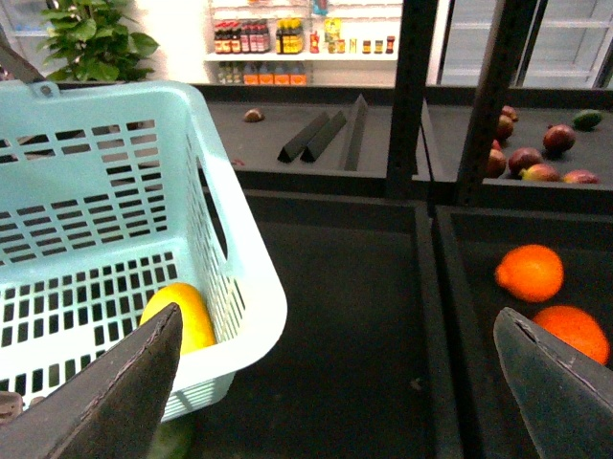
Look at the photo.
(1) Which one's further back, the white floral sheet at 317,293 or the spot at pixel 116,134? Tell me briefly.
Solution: I can't spot any white floral sheet.
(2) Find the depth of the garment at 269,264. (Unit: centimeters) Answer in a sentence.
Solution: I'd need a view that shows the garment, and this one doesn't.
